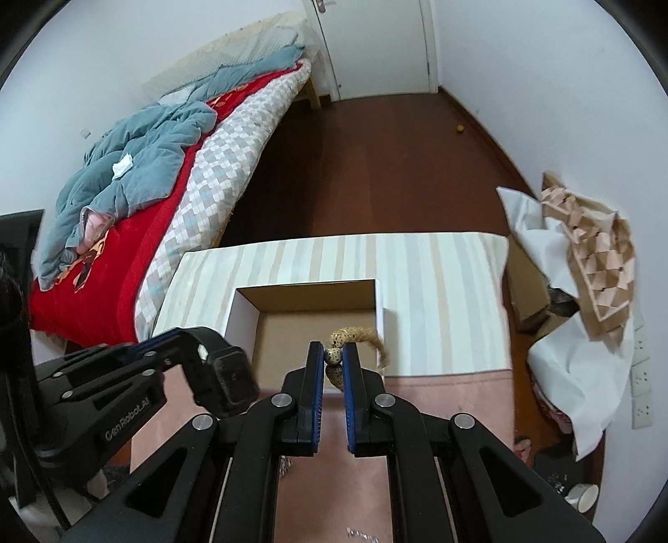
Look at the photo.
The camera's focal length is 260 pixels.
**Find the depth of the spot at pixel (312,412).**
Its depth is about 7.3 cm.

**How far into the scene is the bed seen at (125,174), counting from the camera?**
57.0 cm, roughly.

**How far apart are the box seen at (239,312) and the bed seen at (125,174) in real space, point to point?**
About 71.4 cm, straight-line.

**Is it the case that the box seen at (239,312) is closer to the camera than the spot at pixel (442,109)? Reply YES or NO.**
YES

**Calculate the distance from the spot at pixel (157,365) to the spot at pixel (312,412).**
My estimate is 11.1 cm.

